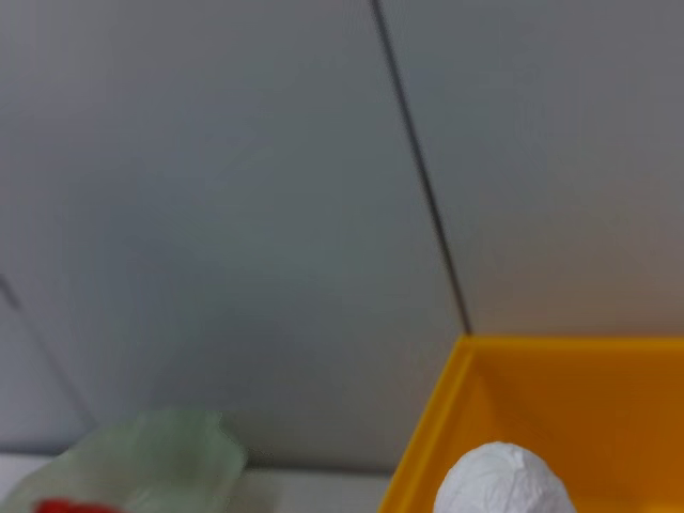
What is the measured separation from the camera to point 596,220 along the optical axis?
0.350 metres

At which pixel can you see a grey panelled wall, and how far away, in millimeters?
(268, 214), 416 millimeters

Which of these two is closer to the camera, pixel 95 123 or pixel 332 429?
pixel 95 123

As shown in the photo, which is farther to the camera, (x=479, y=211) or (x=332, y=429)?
(x=332, y=429)

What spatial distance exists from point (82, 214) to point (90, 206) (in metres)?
0.011

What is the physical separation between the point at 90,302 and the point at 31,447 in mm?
247

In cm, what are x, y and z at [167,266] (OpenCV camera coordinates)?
(-13.2, 0.6, 47.0)

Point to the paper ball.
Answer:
(502,482)

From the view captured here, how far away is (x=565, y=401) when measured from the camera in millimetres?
389

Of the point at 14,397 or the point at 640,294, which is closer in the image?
the point at 640,294

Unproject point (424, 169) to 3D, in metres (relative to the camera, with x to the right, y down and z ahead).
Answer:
(0.043, -0.050, 0.366)

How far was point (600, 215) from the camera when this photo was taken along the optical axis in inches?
13.68

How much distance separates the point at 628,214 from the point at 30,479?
49.1cm

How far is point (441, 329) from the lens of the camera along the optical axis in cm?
41.9

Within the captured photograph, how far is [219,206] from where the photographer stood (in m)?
0.426

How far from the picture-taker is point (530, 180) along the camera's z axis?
349 mm

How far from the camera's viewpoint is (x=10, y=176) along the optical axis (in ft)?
1.548

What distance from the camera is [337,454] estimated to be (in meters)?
0.513

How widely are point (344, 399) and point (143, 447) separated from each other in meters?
0.193
